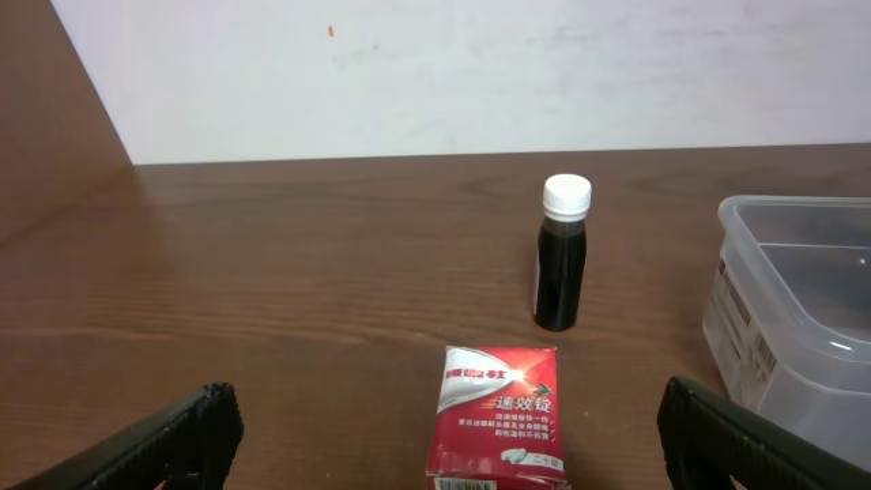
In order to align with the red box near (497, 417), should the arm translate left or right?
right

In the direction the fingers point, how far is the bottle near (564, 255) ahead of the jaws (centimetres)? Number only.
19.2

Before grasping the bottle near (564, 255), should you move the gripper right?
Yes.

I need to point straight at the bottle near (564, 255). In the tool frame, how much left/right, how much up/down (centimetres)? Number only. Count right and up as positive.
8.4, -6.3

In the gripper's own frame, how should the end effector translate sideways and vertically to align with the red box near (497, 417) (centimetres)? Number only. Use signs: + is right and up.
2.9, -9.1

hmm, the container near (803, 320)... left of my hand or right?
right

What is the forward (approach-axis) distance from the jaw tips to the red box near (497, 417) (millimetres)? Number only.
80

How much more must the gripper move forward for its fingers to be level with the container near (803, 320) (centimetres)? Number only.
9.7

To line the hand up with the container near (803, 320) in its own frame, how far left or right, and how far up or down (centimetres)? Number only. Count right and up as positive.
17.1, -4.8

